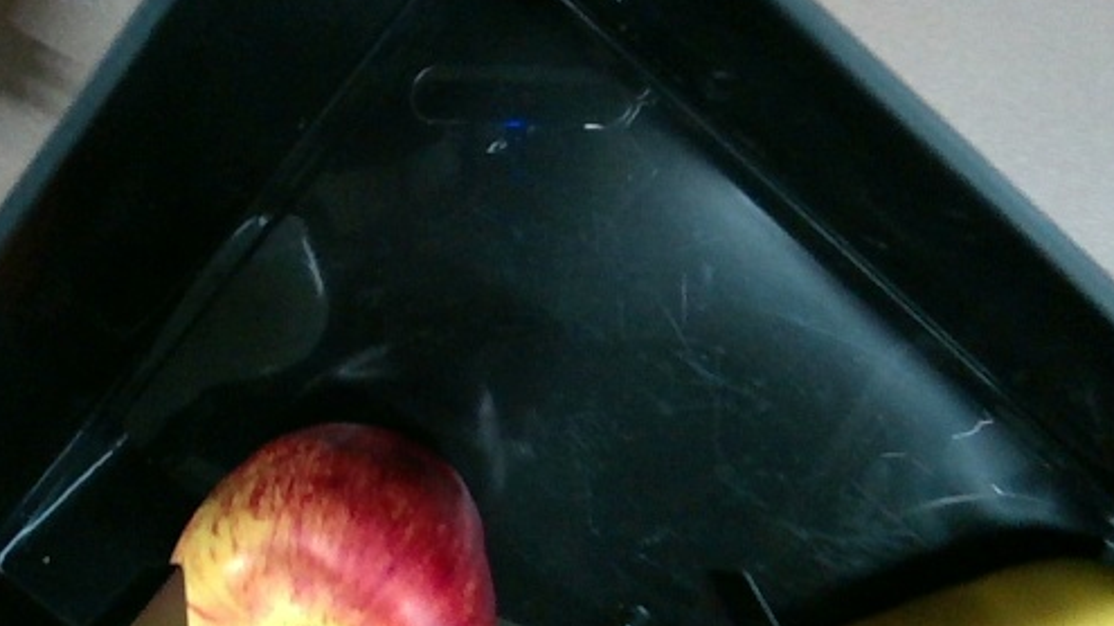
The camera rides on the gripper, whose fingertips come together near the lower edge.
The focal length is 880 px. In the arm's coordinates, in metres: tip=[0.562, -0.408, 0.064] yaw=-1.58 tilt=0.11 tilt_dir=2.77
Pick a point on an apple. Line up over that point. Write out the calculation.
Apple: at (334, 557)
Where the gripper would land: (447, 592)
Gap right in the image: about -0.021 m
Gap up in the image: about 0.011 m
Image right, in the arm's axes = (cos(yaw), sin(yaw)) = (cos(-1.58), sin(-1.58)) = (-0.009, -1.000)
Image up, in the arm's axes = (-sin(yaw), cos(yaw)) = (1.000, -0.009)
Move = gap right * image right + gap up * image up = -0.021 * (-0.009, -1.000) + 0.011 * (1.000, -0.009) = (0.011, 0.021) m
Goal = tip + move = (0.562, -0.408) + (0.011, 0.021) = (0.573, -0.387) m
Distance to move = sqrt(0.011^2 + 0.021^2) = 0.024 m
Lined up before moving (within 0.02 m)? 0.024 >= 0.02, so no
